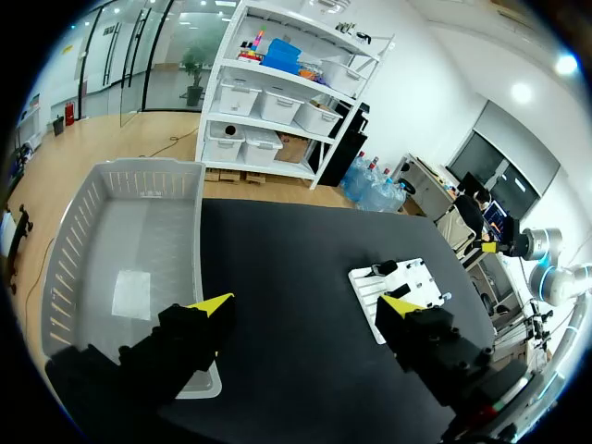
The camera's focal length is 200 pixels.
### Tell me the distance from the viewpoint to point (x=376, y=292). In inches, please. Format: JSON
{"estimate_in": 13.8}

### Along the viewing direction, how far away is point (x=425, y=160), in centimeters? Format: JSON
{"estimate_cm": 262.4}

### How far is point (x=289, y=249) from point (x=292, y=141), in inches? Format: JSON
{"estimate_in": 61.0}

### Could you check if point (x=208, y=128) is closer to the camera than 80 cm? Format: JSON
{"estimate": false}

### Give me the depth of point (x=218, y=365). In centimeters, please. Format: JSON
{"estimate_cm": 17.5}

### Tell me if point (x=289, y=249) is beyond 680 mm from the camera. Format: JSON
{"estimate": false}

